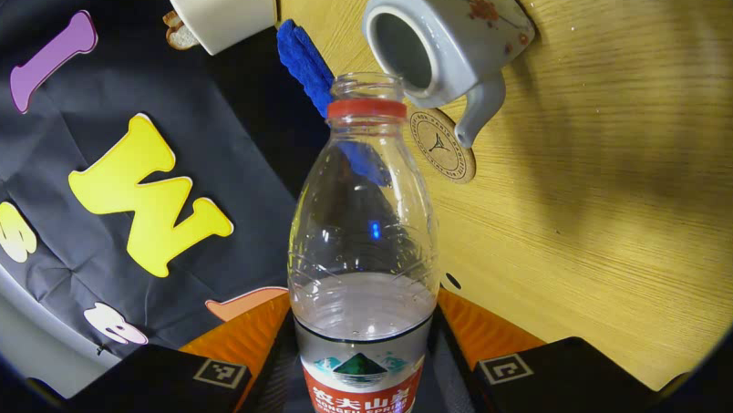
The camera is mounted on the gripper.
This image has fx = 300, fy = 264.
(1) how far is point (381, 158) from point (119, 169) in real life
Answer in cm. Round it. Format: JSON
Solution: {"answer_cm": 67}
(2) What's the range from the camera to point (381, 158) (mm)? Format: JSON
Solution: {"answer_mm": 94}
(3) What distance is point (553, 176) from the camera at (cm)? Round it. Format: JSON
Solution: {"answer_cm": 18}
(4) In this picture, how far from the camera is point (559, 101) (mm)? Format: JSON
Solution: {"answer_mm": 128}
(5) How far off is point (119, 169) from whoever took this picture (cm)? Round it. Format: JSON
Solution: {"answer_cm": 47}
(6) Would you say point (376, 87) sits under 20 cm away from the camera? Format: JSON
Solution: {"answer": true}
